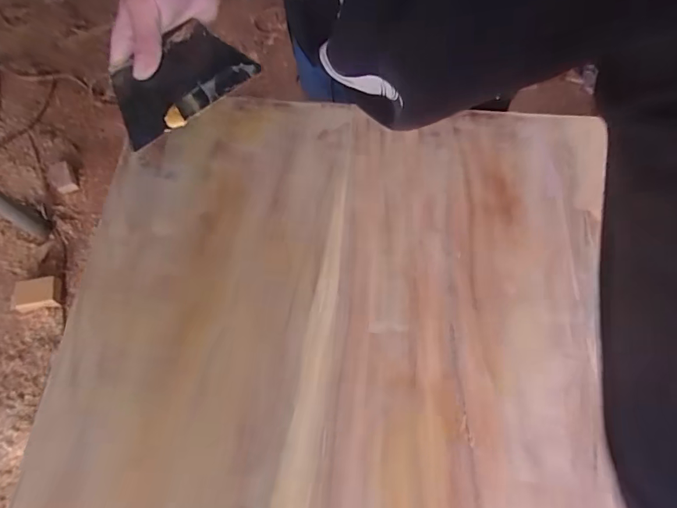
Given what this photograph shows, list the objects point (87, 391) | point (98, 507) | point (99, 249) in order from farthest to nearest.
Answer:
1. point (99, 249)
2. point (87, 391)
3. point (98, 507)

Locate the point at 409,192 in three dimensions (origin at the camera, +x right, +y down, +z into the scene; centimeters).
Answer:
(7.4, -6.4, 44.9)

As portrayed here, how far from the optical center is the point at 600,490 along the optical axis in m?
0.33

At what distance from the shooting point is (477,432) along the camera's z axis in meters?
0.35

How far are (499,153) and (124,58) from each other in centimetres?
37.2

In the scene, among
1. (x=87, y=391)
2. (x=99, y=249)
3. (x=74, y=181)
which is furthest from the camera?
(x=74, y=181)

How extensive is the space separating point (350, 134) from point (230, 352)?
0.863 feet

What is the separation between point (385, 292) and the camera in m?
0.40

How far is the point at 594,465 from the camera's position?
335 mm

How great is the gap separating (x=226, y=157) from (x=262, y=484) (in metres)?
0.32

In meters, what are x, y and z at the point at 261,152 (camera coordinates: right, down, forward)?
(-0.082, -0.109, 0.472)

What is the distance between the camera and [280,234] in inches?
16.89

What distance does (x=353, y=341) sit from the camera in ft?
1.26

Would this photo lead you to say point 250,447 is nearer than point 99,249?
Yes

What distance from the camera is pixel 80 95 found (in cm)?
161.5

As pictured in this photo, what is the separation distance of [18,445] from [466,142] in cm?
130.8

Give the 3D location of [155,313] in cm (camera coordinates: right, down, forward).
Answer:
(-16.7, 5.4, 39.7)

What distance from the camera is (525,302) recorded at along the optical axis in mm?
396

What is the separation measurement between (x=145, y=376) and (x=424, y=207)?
0.996 feet

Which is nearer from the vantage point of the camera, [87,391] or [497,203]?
[87,391]

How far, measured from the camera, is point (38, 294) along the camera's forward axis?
48.16 inches

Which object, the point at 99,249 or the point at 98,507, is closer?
the point at 98,507

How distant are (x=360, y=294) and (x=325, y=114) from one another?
216mm
